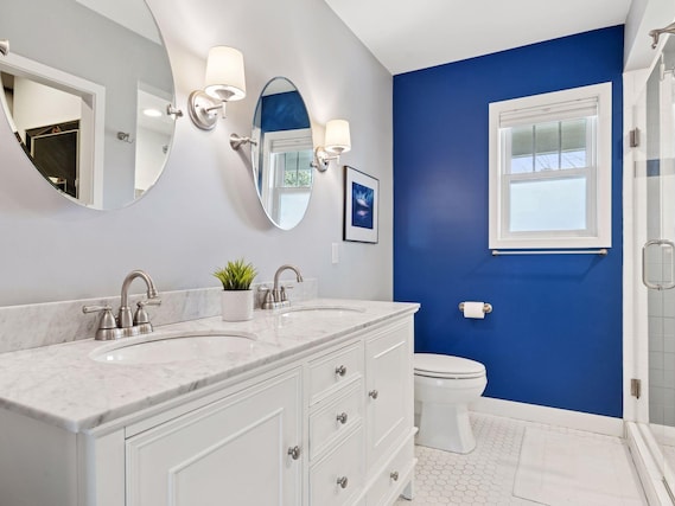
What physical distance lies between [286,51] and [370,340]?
4.58ft

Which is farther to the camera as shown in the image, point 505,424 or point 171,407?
point 505,424

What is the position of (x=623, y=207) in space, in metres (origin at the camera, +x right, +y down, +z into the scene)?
(1.63, -0.26, 2.46)

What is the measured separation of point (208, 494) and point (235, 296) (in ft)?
2.19

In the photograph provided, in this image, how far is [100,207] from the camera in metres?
1.11

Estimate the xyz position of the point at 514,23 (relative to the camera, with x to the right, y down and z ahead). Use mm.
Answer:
(1023, -1336, 2478)

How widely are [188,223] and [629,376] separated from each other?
2.54m

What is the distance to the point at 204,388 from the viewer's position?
0.72 m

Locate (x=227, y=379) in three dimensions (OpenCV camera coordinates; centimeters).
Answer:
(-21, 24, 77)

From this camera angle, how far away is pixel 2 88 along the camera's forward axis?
2.99 ft

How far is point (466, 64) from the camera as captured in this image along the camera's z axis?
9.54 feet

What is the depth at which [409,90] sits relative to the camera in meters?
3.10

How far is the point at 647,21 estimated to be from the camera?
6.54 feet

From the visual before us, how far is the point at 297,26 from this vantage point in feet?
6.70

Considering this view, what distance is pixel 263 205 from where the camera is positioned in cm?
176

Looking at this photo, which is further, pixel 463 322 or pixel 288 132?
pixel 463 322

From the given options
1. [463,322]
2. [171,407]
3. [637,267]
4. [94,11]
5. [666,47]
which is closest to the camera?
[171,407]

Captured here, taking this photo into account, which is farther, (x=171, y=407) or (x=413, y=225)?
(x=413, y=225)

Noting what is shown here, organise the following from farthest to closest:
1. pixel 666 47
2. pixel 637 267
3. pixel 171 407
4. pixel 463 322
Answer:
pixel 463 322 → pixel 637 267 → pixel 666 47 → pixel 171 407

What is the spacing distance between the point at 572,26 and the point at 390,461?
2585 millimetres

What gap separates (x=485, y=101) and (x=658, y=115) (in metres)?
1.02

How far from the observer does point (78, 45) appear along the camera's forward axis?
3.51 ft

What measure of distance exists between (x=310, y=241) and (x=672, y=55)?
1.74 metres
